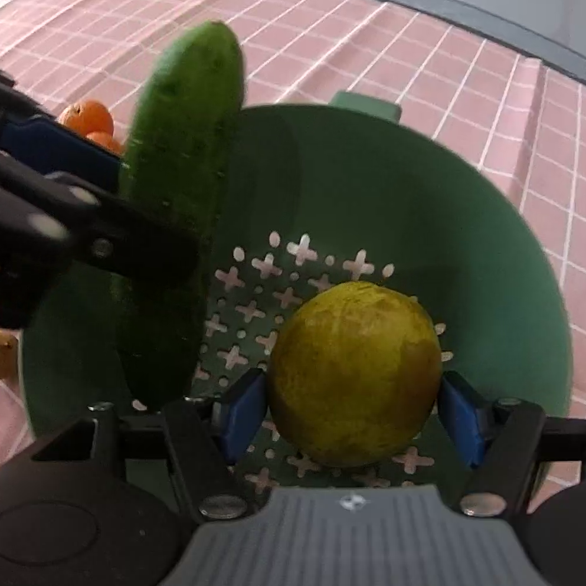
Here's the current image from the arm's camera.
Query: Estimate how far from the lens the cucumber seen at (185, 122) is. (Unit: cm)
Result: 10.8
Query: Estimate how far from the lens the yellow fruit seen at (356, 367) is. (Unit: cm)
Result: 11.3
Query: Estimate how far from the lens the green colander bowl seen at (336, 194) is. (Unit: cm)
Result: 21.4
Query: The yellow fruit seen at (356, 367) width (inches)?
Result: 1.9
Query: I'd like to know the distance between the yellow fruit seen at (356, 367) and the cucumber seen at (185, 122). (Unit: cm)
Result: 7.9
